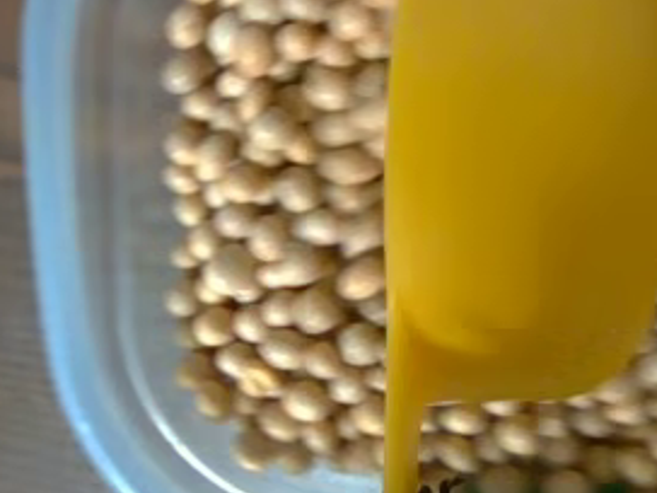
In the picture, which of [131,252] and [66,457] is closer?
[131,252]

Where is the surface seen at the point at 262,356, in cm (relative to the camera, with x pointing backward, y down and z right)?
(-13.1, 1.8, -1.1)

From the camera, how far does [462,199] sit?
93 millimetres

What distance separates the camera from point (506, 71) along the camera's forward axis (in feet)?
0.307

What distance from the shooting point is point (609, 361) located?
0.099 m

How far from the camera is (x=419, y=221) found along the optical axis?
93 mm

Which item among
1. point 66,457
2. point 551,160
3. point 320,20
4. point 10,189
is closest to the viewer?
point 551,160

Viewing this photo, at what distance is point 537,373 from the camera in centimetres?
9.7

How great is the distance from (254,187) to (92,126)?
1.00 inches

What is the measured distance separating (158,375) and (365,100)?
0.056 m

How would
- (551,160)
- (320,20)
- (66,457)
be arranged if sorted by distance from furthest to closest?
(66,457) > (320,20) > (551,160)

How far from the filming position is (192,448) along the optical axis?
12.9 centimetres

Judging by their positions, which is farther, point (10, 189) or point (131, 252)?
point (10, 189)

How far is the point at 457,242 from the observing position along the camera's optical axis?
3.66 inches

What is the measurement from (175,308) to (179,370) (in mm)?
11

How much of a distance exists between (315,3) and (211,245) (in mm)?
41

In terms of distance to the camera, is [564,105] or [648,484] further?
[648,484]

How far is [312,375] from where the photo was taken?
129 mm

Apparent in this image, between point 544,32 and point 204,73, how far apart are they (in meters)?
0.054

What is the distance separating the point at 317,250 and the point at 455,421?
35 millimetres

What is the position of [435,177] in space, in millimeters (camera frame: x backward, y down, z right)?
(-93, -8, 13)

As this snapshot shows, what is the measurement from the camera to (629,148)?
0.309 ft

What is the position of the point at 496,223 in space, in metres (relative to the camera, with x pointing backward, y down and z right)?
(-0.093, -0.003, 0.020)
